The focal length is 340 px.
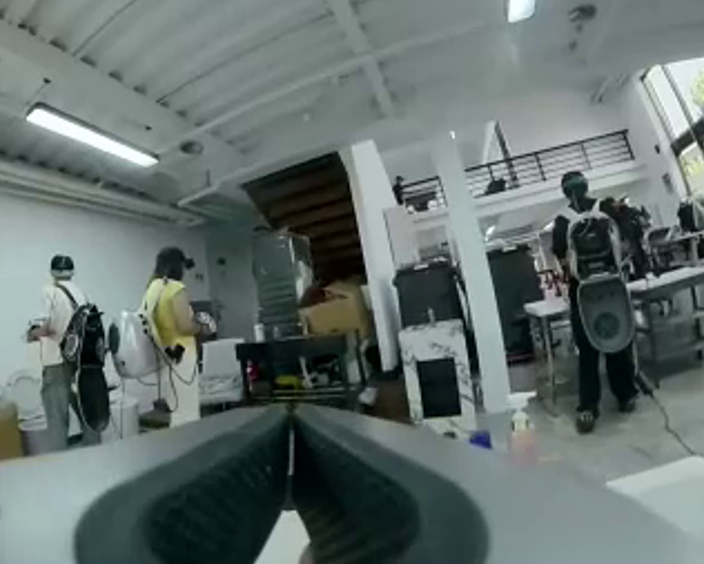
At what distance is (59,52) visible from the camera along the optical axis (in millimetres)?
1332

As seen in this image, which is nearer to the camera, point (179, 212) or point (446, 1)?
point (446, 1)

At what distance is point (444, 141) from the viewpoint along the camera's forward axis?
2849 mm

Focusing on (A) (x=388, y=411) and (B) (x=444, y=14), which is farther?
(A) (x=388, y=411)

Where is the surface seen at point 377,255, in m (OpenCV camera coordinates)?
(0.262, -0.267, 3.416)

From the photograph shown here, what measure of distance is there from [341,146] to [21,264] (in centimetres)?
340.6

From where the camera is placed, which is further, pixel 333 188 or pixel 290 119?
pixel 333 188

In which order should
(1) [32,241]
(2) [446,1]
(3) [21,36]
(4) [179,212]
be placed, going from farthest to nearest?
1. (4) [179,212]
2. (1) [32,241]
3. (2) [446,1]
4. (3) [21,36]

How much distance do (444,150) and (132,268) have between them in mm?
3713

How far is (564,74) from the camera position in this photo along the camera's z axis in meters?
2.57

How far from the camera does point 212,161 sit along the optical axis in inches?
129.48

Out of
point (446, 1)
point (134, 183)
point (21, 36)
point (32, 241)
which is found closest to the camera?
point (21, 36)

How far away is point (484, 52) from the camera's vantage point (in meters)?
2.46

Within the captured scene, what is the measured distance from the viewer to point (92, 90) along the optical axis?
5.406 ft

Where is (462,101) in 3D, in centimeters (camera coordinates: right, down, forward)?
(105.7, -161.7, 280.8)

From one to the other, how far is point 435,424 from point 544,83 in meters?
3.02

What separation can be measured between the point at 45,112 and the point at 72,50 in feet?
1.49

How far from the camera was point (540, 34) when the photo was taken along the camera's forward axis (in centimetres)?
227.8

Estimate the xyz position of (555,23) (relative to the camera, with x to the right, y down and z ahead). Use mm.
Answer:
(1770, -2033, 2144)

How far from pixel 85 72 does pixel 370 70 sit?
2061 millimetres

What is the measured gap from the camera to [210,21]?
159.7cm

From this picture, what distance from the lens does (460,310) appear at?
313.0 centimetres

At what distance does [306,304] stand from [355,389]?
3.272ft
